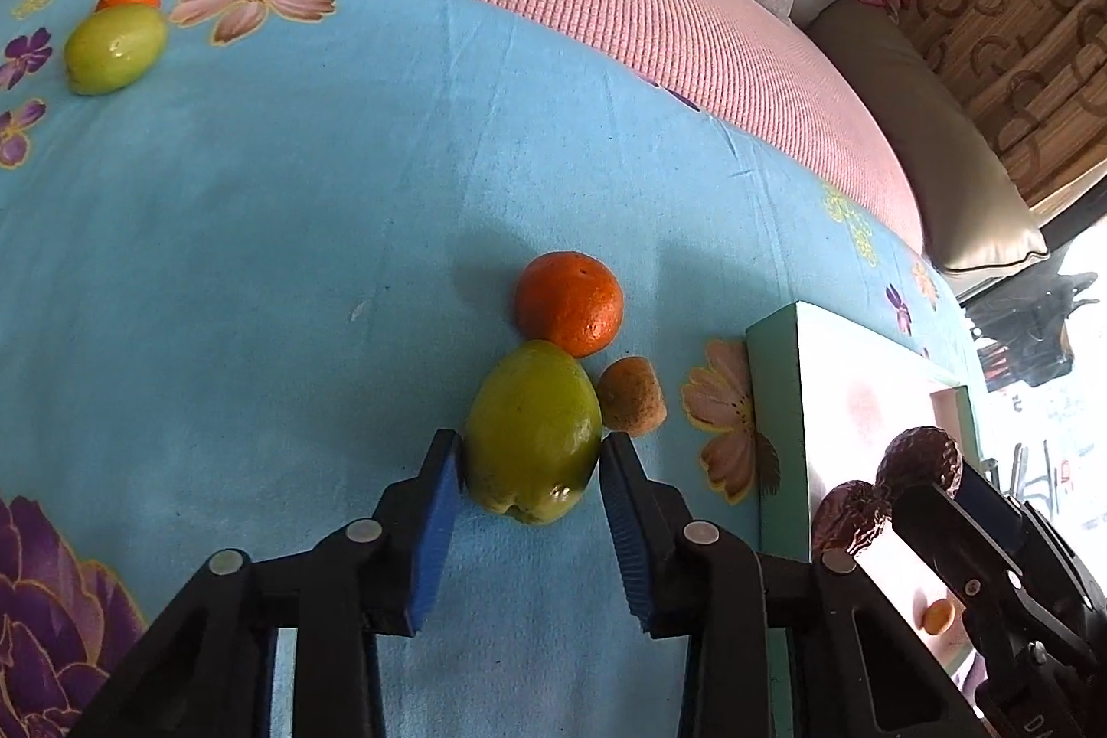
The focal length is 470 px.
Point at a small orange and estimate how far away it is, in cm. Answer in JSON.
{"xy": [566, 299], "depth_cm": 14.2}
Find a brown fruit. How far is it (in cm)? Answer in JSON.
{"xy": [631, 396], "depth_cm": 14.5}
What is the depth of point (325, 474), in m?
0.113
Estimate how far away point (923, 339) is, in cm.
31.3
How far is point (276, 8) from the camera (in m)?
0.166
